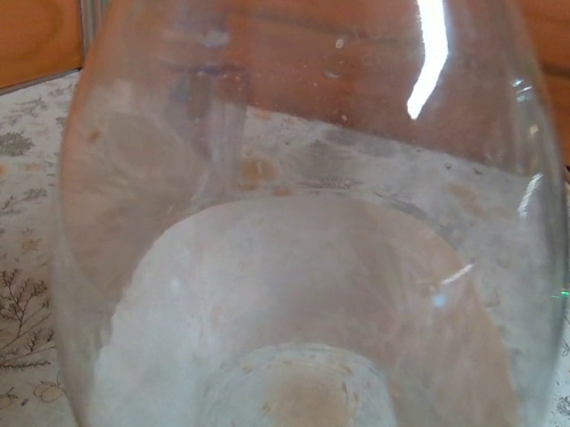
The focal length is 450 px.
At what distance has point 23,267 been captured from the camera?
291mm

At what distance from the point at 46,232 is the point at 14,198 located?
0.059 metres

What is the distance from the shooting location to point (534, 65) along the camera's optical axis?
23.13 inches

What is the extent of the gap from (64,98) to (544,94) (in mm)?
635

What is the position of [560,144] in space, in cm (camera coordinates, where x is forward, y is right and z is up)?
(63.1, 39.3, 9.8)

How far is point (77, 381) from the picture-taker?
0.219 meters

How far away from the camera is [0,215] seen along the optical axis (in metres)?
0.336

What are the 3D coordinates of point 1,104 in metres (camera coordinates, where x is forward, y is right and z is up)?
(0.516, -0.326, 0.125)

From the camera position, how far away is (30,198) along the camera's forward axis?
36.2 centimetres

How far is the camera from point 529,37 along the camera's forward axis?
57.2 centimetres

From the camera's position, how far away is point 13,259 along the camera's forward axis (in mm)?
296

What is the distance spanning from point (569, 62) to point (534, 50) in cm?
5.3

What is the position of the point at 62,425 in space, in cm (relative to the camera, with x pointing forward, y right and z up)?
(20.4, -10.4, -9.9)

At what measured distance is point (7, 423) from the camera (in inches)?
7.90

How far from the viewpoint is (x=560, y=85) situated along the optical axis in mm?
600
